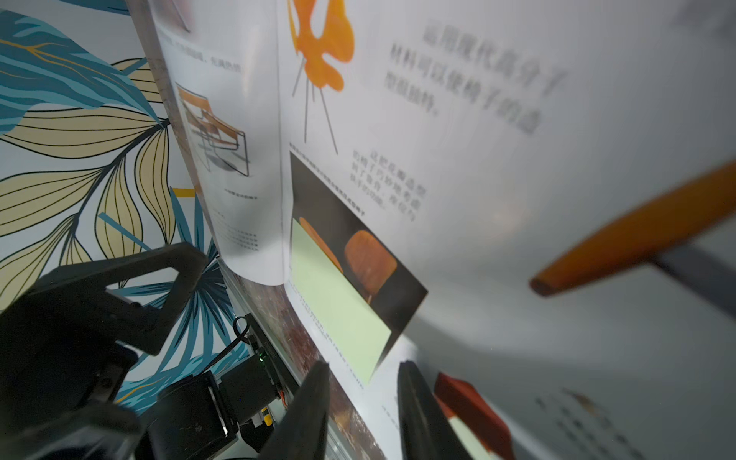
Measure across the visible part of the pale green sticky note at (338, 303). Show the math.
Physical span ≈ 7.7 cm
Opposite edges: (292, 236), (378, 359)
Span in the image = √((378 - 292)² + (359 - 236)²) = 150 px
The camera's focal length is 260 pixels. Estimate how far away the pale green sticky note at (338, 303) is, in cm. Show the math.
Depth = focal length · physical span / span in the image = 260 · 7.7 / 150 = 13.3 cm
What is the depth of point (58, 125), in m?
0.385
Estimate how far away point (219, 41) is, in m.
0.098
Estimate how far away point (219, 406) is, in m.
0.305
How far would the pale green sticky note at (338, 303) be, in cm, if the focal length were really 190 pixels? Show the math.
Depth = focal length · physical span / span in the image = 190 · 7.7 / 150 = 9.8 cm
